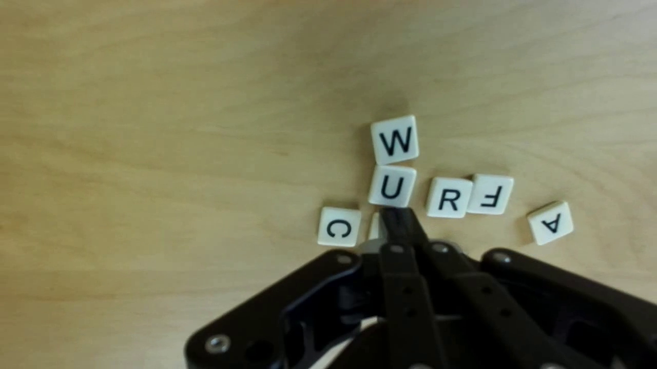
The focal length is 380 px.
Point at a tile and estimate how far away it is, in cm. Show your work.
Position in the image: (395, 145)
Edges: (372, 144), (417, 136)
Span in the image = sqrt((417 - 372)^2 + (144 - 136)^2) = 46 px
Physical span: about 1.9 cm
Distance from the camera = focal length * physical span / span in the image = 380 * 1.9 / 46 = 15.7 cm
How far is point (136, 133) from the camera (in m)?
0.153
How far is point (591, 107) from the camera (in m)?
0.164
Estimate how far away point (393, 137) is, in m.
0.158
